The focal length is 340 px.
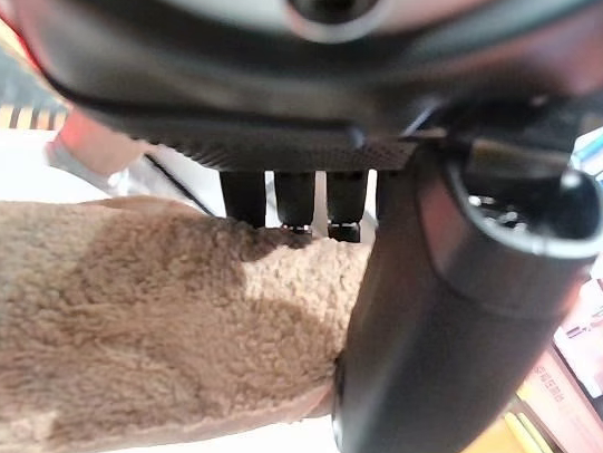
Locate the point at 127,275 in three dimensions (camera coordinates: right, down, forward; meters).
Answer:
(-0.053, 0.015, 0.107)

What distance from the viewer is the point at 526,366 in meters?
0.060

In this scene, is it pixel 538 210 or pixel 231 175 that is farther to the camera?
pixel 231 175

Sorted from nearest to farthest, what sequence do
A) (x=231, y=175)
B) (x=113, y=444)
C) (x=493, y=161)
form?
(x=493, y=161) < (x=113, y=444) < (x=231, y=175)

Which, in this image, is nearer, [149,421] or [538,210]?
[538,210]

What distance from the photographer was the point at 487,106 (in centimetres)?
5.4

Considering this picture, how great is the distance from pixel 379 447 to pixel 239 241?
0.072 meters

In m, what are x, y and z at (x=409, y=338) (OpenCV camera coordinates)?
(0.021, 0.022, 0.063)

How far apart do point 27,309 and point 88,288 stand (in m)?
0.015

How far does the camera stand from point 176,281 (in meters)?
0.107

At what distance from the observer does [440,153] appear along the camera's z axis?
57mm

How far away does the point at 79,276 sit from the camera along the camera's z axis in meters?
0.105

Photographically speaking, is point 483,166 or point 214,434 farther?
point 214,434

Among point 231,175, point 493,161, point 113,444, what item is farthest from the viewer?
point 231,175

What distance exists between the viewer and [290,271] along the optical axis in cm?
10.9

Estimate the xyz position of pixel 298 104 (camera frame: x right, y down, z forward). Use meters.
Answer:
(0.000, -0.019, 0.056)

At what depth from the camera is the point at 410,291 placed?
6.0 centimetres

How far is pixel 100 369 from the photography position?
9.3cm

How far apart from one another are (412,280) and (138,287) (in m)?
0.084

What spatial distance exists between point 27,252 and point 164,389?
59 mm

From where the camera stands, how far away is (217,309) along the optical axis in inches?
4.09

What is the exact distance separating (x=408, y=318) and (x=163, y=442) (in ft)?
0.252

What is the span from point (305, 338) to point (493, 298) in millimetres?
59
